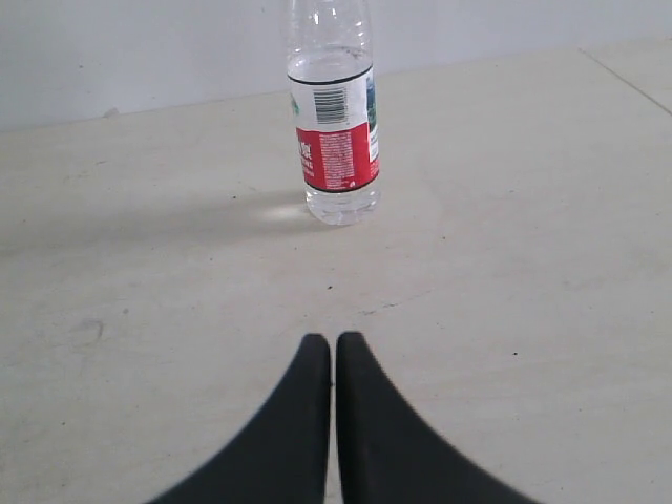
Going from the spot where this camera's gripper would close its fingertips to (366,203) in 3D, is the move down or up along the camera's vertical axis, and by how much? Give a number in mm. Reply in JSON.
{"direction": "up", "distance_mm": 54}

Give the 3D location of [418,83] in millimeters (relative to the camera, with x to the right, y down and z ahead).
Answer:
(105, -182, 645)

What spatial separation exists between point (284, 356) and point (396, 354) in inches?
2.82

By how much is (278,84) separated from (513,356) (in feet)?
1.555

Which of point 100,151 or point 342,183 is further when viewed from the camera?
point 100,151

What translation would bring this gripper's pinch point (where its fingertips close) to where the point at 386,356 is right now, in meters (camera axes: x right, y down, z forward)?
(0.034, 0.047, 0.203)

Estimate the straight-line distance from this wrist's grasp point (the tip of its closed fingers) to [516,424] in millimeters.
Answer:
201

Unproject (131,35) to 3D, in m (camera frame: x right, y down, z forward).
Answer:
(-0.236, -0.227, 0.609)

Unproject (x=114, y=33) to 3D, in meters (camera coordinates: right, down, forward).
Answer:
(-0.254, -0.229, 0.607)

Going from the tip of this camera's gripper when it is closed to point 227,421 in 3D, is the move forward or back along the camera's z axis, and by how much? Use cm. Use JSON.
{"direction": "forward", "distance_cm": 18.0}

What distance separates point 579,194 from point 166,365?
1.134 ft

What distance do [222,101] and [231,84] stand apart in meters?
0.027

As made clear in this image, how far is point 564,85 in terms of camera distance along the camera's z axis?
1.953 feet

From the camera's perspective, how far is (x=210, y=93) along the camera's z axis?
665mm

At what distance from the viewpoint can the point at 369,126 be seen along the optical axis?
38.2 centimetres

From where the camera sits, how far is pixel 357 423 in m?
0.080

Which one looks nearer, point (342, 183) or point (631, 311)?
point (631, 311)

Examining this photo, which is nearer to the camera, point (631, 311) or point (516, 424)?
point (516, 424)

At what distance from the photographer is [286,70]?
0.654 metres

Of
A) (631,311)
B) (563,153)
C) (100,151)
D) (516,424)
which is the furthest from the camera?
(100,151)

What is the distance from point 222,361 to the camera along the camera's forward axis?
0.335 meters

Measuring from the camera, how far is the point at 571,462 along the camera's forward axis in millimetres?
261

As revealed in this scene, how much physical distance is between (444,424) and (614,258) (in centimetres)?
18.3

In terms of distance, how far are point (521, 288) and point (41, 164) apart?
0.526 m

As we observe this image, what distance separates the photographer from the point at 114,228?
471mm

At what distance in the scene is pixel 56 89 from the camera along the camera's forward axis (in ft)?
2.114

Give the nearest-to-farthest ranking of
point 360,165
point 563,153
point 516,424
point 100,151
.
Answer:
1. point 516,424
2. point 360,165
3. point 563,153
4. point 100,151
